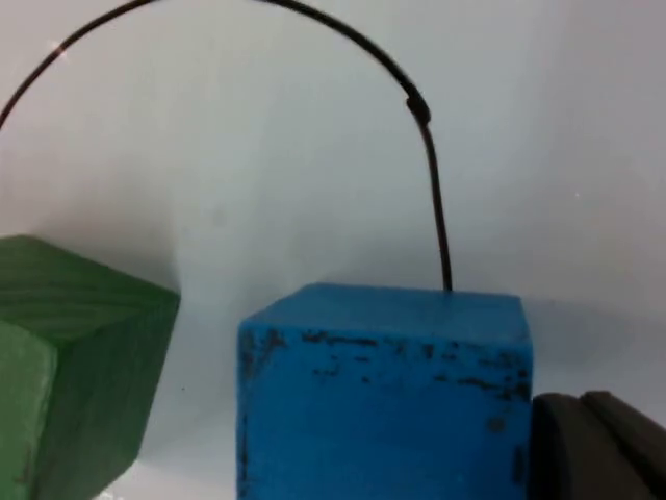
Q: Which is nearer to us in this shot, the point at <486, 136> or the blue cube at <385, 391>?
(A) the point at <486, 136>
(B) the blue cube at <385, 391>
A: B
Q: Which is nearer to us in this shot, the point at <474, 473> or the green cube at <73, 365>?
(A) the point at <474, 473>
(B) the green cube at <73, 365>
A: A
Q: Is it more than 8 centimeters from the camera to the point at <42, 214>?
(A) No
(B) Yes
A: B
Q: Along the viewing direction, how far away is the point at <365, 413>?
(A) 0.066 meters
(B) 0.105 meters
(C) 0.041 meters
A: B
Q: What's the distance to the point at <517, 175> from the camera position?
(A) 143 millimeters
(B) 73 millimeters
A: A
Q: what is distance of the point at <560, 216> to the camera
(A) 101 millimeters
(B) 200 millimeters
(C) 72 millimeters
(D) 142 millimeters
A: D
